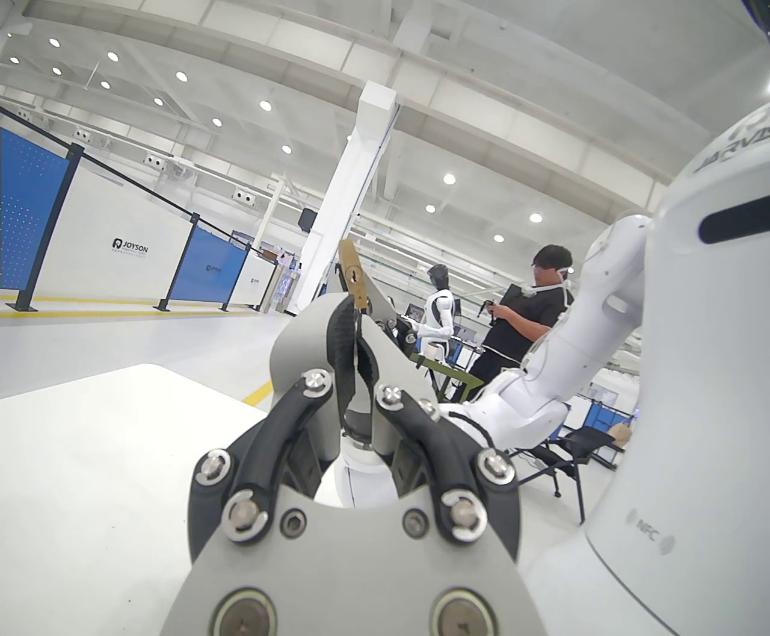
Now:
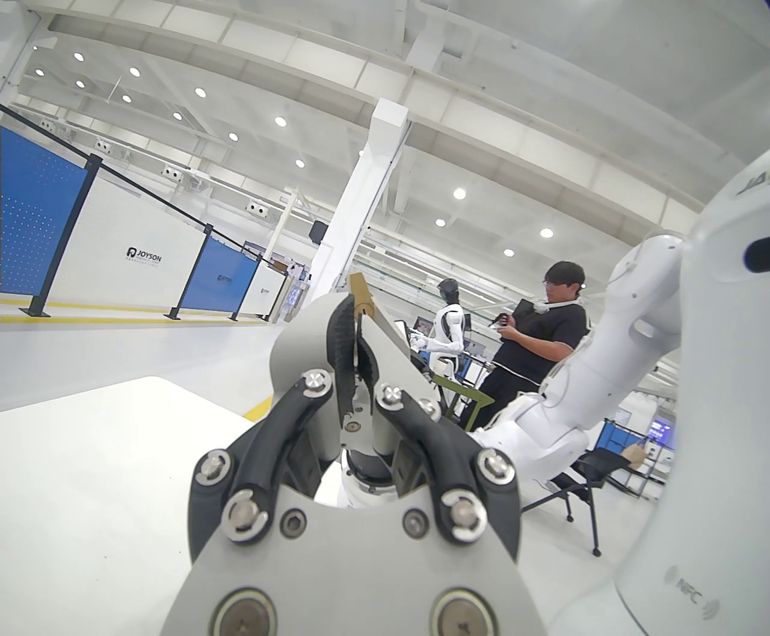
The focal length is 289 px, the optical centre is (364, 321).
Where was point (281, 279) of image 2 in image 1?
[271, 268]
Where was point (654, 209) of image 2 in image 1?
[641, 193]
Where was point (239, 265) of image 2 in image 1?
[227, 255]
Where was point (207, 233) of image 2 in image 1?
[194, 222]
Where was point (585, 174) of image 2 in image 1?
[574, 159]
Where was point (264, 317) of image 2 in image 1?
[255, 307]
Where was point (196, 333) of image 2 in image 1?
[186, 324]
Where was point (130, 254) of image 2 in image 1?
[115, 245]
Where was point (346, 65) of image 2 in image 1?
[332, 46]
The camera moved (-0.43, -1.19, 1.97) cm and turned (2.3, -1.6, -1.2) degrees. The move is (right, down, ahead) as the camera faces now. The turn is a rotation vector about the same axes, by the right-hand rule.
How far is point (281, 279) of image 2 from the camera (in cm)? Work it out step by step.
In image 1: (271, 268)
Lens distortion: small
With the camera's turn undone = (271, 268) rotated by (-2.3, 1.6, 1.2) degrees = (281, 278)
Parallax in y = 278 − 279 = -1 px, too small to triangulate
Estimated depth ≈ 534.8 cm
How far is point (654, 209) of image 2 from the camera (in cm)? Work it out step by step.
In image 1: (641, 193)
Lens distortion: too large to triangulate
Estimated depth ≈ 314.6 cm
